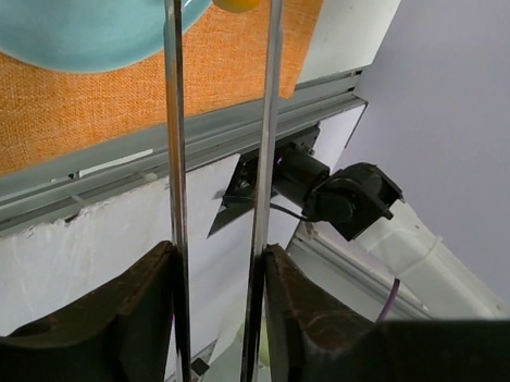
lateral delta fingertips to the blue-white plate near (x=61, y=4)
(Unit: centimeters) Answer: 7.5 centimeters left
Would moving the gripper 20 centimeters in its pointing direction leave it still before the blue-white plate near (x=61, y=4)? Answer: no
